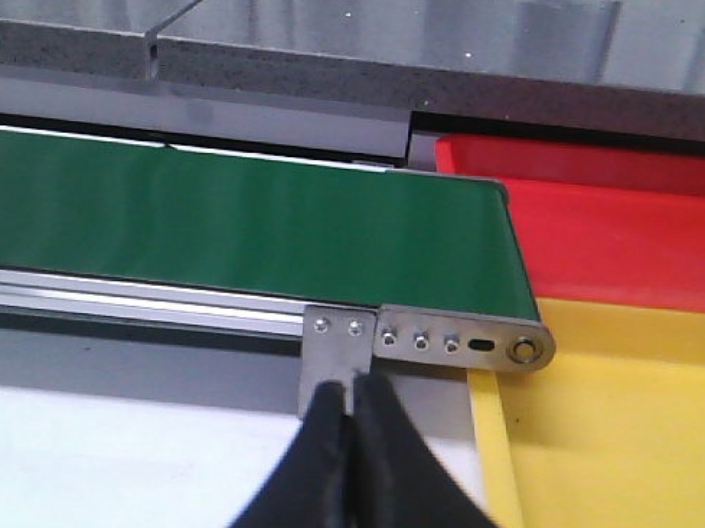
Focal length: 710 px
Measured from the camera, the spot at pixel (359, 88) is 592 mm away.
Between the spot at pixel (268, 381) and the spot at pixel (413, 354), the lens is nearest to the spot at pixel (413, 354).
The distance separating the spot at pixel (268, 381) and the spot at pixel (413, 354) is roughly 91 mm.
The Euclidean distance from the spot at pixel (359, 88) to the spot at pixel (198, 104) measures 145 mm.
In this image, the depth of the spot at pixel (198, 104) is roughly 622 mm.
